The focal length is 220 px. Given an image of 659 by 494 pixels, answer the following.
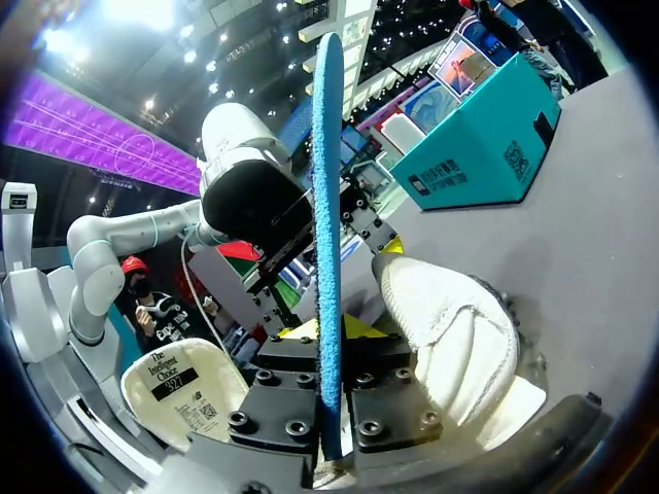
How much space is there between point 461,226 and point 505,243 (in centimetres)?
12.2

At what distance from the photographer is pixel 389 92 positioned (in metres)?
6.893

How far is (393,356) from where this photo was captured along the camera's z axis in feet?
0.238

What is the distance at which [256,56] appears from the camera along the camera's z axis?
169.74 inches

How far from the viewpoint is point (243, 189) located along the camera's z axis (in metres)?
0.144

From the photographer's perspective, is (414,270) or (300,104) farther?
(300,104)

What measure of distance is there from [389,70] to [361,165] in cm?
411.1

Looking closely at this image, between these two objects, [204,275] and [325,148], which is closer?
[325,148]

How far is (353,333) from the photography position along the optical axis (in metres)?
0.094

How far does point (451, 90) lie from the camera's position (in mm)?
5308

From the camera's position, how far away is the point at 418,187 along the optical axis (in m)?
0.465

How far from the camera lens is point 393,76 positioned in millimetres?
6521

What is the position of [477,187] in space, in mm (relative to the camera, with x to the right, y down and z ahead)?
(215, -73, 272)

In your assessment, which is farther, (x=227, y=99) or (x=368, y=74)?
(x=368, y=74)

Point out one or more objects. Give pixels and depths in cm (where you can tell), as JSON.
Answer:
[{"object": "insole", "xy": [327, 154], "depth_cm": 6.8}, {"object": "shoe", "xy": [453, 329]}]

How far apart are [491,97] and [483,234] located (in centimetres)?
18.8

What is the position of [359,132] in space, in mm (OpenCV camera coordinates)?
(944, -3843, 7370)

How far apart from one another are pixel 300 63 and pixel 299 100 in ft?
4.993
